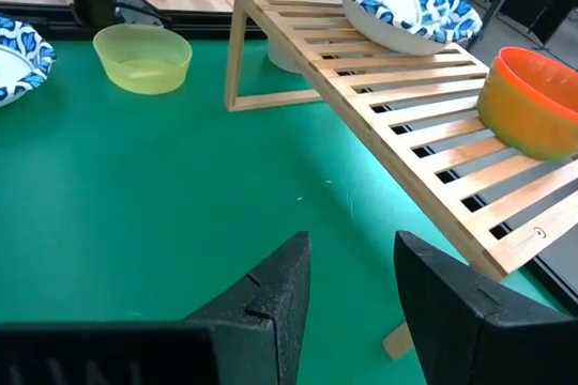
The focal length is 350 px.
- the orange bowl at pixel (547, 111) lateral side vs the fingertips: Right
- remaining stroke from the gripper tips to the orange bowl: 7.2 inches
